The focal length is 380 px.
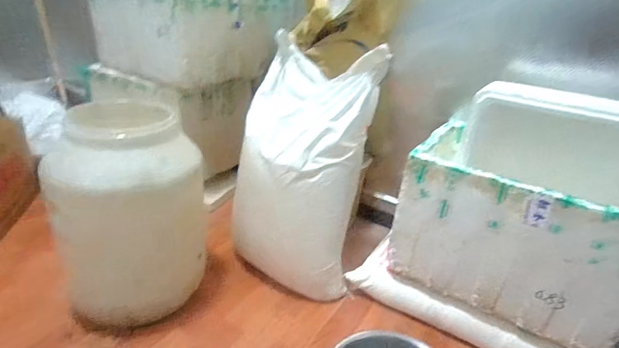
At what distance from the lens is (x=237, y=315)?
1143 mm

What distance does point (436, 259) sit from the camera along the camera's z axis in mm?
1092

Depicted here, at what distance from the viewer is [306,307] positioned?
3.982 feet

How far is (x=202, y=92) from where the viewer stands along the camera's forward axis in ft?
5.105

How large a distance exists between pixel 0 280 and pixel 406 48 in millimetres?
1686

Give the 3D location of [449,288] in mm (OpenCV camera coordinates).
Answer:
(412, 338, 1112)

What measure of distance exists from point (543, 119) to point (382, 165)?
902mm

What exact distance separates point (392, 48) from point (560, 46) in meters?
0.581

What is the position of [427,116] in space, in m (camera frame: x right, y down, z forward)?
(0.510, -0.247, 1.622)

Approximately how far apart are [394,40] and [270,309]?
3.716ft

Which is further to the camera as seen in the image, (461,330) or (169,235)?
(461,330)

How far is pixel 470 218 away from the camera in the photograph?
1.006 meters

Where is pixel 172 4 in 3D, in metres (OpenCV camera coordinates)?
(-0.467, -0.580, 1.286)

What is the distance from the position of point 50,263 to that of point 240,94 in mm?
1000

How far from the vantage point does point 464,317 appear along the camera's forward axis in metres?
1.108

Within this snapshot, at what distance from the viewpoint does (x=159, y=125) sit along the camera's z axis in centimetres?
98.2

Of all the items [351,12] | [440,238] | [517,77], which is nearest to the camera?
[440,238]

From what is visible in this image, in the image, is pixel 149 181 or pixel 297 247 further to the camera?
pixel 297 247

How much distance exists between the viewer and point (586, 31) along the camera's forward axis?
44.81 inches

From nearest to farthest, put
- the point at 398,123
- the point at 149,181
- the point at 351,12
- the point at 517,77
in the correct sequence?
the point at 149,181 → the point at 351,12 → the point at 517,77 → the point at 398,123

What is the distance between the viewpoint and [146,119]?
1.072 meters

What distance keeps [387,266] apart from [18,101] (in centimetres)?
196.5

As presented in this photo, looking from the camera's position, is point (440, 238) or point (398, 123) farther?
point (398, 123)
